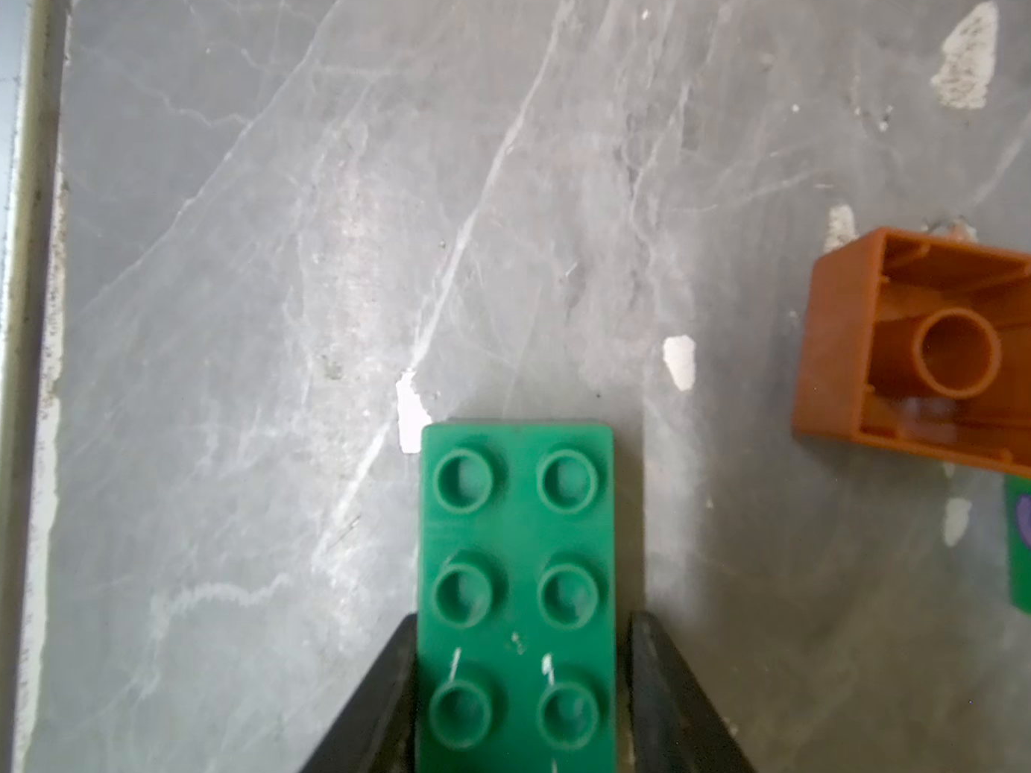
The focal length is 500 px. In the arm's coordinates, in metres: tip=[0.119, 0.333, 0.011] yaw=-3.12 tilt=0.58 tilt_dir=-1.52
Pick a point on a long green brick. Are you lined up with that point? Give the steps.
Long green brick: at (515, 603)
Spot straight below the gripper: (522, 642)
Gap right in the picture ≈ -0.001 m
Gap up in the picture ≈ 0.012 m
Picture right, in the arm's axes = (cos(yaw), sin(yaw)) = (cos(-3.12), sin(-3.12)) = (-1.000, -0.022)
Picture up, in the arm's axes = (-sin(yaw), cos(yaw)) = (0.022, -1.000)
Move = gap right × picture right + gap up × picture up = -0.001 × (-1.000, -0.022) + 0.012 × (0.022, -1.000) = (0.001, -0.012) m
New position = tip + move = (0.119, 0.333) + (0.001, -0.012) = (0.120, 0.321) m
Distance to move = √(0.001² + (-0.012)²) = 0.012 m
Lined up (within 0.02 m)? 0.012 < 0.02, so yes
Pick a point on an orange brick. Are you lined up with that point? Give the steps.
Orange brick: at (942, 355)
Spot straight below the gripper: (522, 642)
Gap right in the picture ≈ 0.072 m
Gap up in the picture ≈ 0.050 m
Picture right, in the arm's axes = (cos(yaw), sin(yaw)) = (cos(-3.12), sin(-3.12)) = (-1.000, -0.022)
Picture up, in the arm's axes = (-sin(yaw), cos(yaw)) = (0.022, -1.000)
Move = gap right × picture right + gap up × picture up = 0.072 × (-1.000, -0.022) + 0.050 × (0.022, -1.000) = (-0.071, -0.052) m
New position = tip + move = (0.119, 0.333) + (-0.071, -0.052) = (0.048, 0.281) m
Distance to move = √((-0.071)² + (-0.052)²) = 0.088 m
Lined up (within 0.02 m)? 0.088 ≥ 0.02, so no
